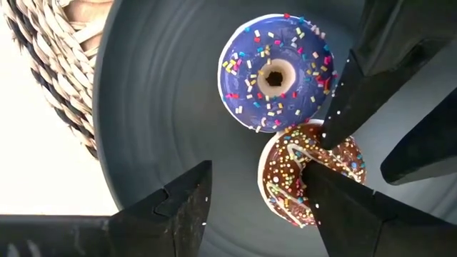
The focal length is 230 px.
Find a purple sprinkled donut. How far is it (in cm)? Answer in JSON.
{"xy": [276, 74], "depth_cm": 9.3}
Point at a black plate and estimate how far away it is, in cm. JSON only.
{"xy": [167, 128], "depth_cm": 10.2}
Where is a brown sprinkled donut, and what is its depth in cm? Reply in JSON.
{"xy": [293, 148], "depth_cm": 9.6}
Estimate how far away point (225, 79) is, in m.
0.09
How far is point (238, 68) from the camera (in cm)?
9.0
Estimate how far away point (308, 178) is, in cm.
9.7
